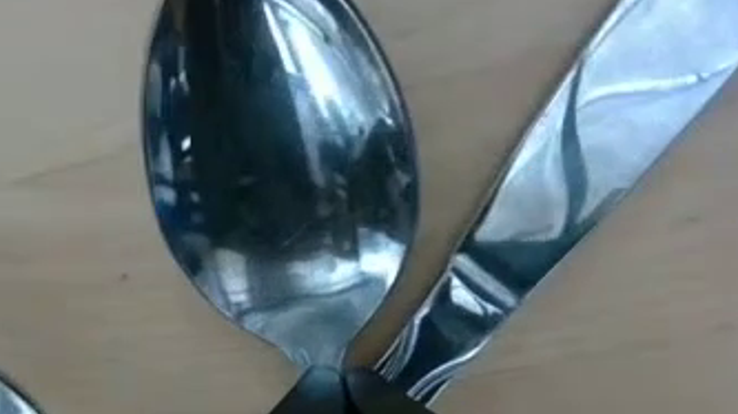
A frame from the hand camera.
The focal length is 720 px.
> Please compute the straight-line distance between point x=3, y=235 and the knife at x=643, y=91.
4.0in
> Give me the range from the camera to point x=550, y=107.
4.4in
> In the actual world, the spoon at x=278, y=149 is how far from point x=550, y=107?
1.6in
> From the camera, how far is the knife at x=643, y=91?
4.4in
